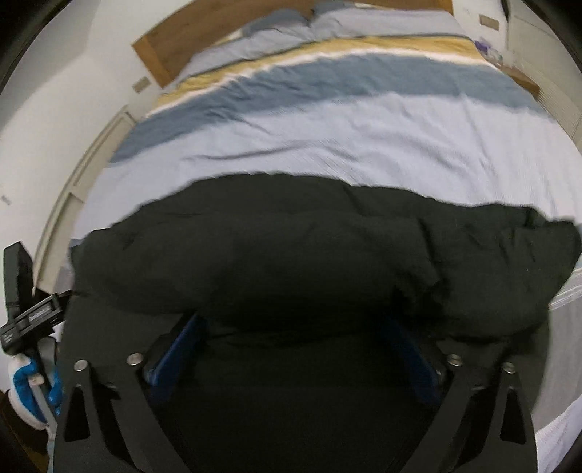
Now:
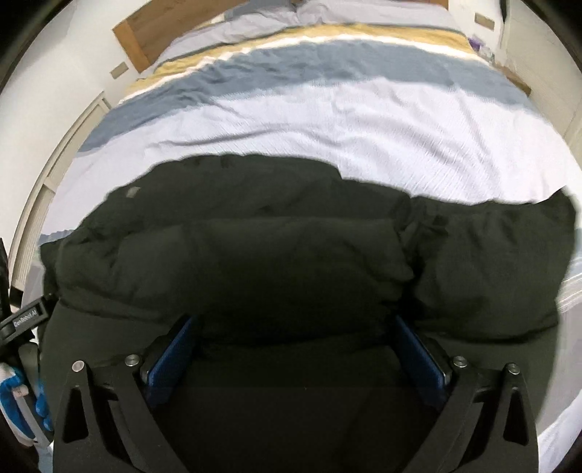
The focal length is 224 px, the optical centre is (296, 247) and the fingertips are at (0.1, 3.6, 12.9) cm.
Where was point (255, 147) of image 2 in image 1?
[283, 162]
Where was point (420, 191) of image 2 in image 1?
[428, 195]
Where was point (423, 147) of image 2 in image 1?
[430, 157]
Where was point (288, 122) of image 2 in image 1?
[311, 138]
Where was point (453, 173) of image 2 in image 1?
[457, 180]
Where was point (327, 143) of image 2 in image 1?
[346, 158]
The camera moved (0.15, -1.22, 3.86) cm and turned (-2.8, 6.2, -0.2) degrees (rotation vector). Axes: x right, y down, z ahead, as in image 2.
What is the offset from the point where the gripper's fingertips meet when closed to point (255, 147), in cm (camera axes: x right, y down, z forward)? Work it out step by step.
In image 1: (283, 162)
Lens distortion: small
With the camera's turn undone = (283, 162) rotated by (2.8, -6.2, 0.2) degrees = (258, 148)
Disparity in x = 258 - 255 = 3 px, too small to triangulate
Depth ≈ 27.2 cm
Right of the camera ≈ -5.5 cm
Down from the camera ≈ -13.2 cm
Offset = (right, down, depth) - fingertips = (-5.5, -13.2, 27.2) - (0.1, 3.6, 12.9) = (-5.6, -16.8, 14.3) cm
Between the fingers? no
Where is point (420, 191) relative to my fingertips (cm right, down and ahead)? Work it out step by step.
In image 1: (428, 195)
Lens distortion: too large to triangulate
Depth ≈ 19.8 cm
Right of the camera ≈ 12.7 cm
Down from the camera ≈ -5.7 cm
Offset = (right, down, depth) - fingertips = (12.7, -5.7, 19.8) - (0.1, 3.6, 12.9) = (12.6, -9.3, 6.9) cm
Between the fingers? no
